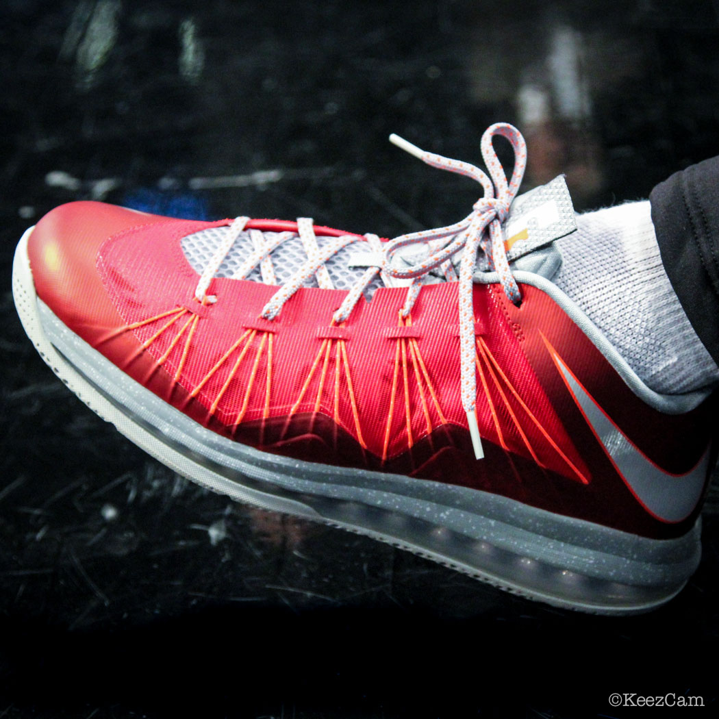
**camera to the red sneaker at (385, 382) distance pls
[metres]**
0.46 m.

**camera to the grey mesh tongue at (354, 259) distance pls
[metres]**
0.49 m.

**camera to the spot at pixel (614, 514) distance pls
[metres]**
0.47 m.

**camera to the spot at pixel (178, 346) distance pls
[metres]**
0.47 m.

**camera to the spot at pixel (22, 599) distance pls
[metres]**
0.51 m.

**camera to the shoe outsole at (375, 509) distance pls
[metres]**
0.48 m.

